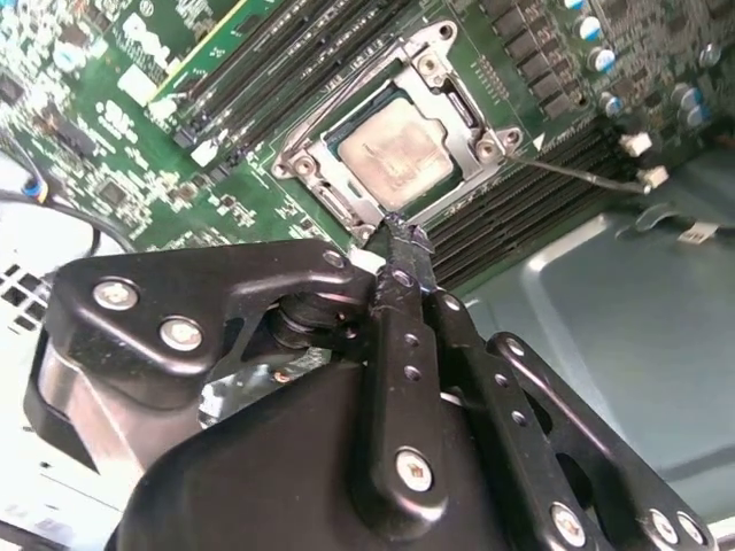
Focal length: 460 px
Please tell me whether the point at (649, 164) or the point at (25, 255) is farther from the camera. The point at (25, 255).
Please tell me whether the point at (551, 385) or the point at (125, 458) is farther from the camera. The point at (551, 385).
Please tell me whether the point at (449, 289) or the point at (184, 43) is farther from the camera. The point at (449, 289).
I'd like the distance from the camera to the point at (331, 173). I need it in centimeters. Round it. 21 cm.
